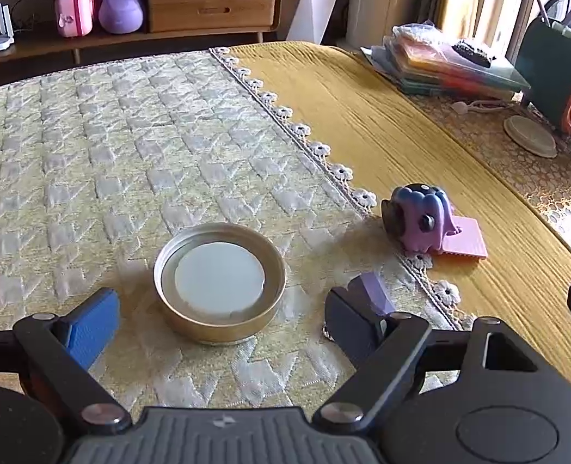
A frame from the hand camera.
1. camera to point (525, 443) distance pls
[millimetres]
51 mm
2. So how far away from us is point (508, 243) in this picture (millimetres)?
316 mm
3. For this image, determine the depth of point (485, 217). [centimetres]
34 cm
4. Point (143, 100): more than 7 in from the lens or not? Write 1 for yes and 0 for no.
1
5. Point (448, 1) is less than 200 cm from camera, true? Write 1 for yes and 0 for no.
1
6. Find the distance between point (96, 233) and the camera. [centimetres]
26 cm
